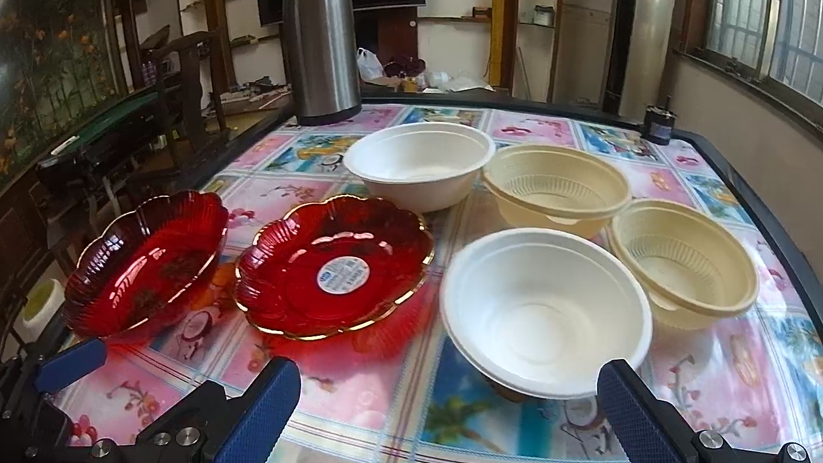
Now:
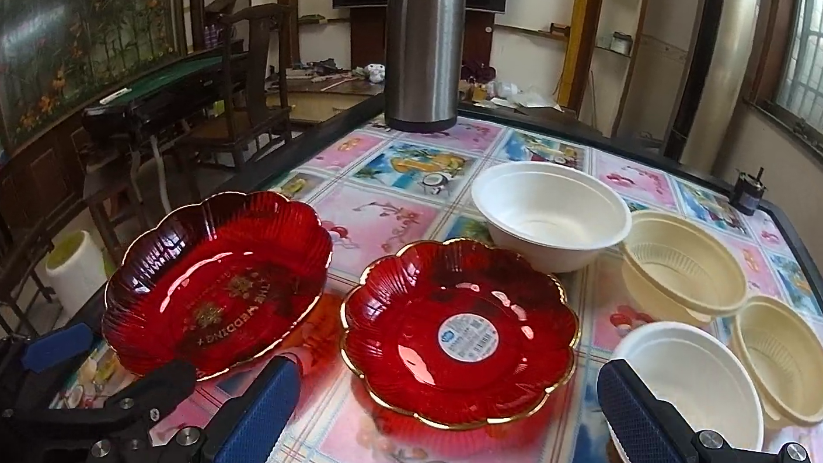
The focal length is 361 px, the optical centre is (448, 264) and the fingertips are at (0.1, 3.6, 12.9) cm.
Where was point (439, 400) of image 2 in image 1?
[315, 326]
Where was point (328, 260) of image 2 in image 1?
[229, 233]
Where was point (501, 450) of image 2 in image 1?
[366, 362]
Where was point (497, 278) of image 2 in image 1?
[368, 224]
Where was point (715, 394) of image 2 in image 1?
[593, 293]
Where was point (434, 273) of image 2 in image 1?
[314, 228]
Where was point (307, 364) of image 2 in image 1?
[215, 316]
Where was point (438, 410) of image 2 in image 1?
[312, 334]
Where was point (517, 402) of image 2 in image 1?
[370, 314]
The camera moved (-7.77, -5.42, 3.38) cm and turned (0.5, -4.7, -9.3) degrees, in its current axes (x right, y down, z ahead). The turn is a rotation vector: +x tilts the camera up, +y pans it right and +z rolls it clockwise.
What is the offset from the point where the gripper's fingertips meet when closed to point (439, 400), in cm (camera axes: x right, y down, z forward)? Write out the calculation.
Match in image 1: (315, 326)
Lens distortion: too large to triangulate
Depth: about 21.1 cm
Right of the camera: about -0.5 cm
Down from the camera: about 8.4 cm
From the fingertips = (right, down, depth) - fingertips = (-0.5, 8.4, 21.1) - (0.1, 3.6, 12.9) = (-0.6, 4.8, 8.2) cm
Between the fingers? no
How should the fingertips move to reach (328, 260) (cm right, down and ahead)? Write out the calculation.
Match in image 1: (229, 233)
Lens distortion: too large to triangulate
Depth: about 24.6 cm
Right of the camera: about -8.5 cm
Down from the camera: about -0.3 cm
From the fingertips = (right, down, depth) - fingertips = (-8.5, -0.3, 24.6) - (0.1, 3.6, 12.9) = (-8.6, -3.9, 11.7) cm
Between the fingers? no
